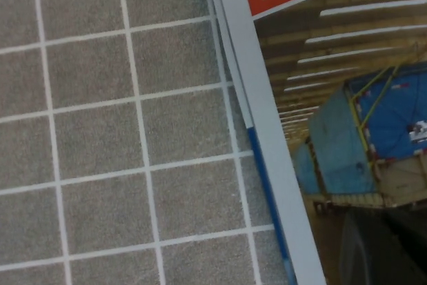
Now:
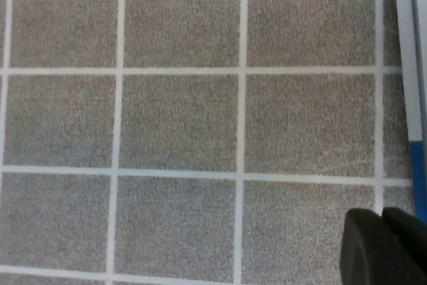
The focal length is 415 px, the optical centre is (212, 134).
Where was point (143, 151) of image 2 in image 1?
[76, 165]
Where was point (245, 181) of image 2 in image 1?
[151, 172]
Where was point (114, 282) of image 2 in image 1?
[70, 261]
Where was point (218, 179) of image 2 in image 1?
[133, 174]
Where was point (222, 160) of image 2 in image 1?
[133, 160]
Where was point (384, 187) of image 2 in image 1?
[240, 157]
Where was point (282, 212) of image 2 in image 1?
[179, 187]
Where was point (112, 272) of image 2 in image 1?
[68, 254]
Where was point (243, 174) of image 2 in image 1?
[149, 167]
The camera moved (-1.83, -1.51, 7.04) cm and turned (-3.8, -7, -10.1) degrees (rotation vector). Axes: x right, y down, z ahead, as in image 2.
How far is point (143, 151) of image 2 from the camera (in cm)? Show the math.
In image 1: (76, 165)
Lens distortion: small
Without the rotation = (76, 165) rotated by (3.8, 7, 10.1) degrees = (129, 118)
Shift in y = 118 − 151 = -33 px
Pixels from centre = 118 − 134 = -16 px
Depth = (focal length × move down − pixels from centre × move ahead) / shift = (415 × (-1.51) − (-16) × 7.04) / (-33) = (-626.65 − (-112.64)) / (-33) = -514.01 / (-33) = 15.6 cm
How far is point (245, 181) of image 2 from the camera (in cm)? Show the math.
In image 1: (151, 172)
Lens distortion: small
Without the rotation = (151, 172) rotated by (3.8, 7, 10.1) degrees = (199, 138)
Shift in x = 199 − 245 = -46 px
Pixels from centre = 199 − 212 = -13 px
Depth = (focal length × move right − pixels from centre × move ahead) / shift = (415 × (-1.83) − (-13) × 7.04) / (-46) = (-759.45 − (-91.52)) / (-46) = -667.93 / (-46) = 14.5 cm
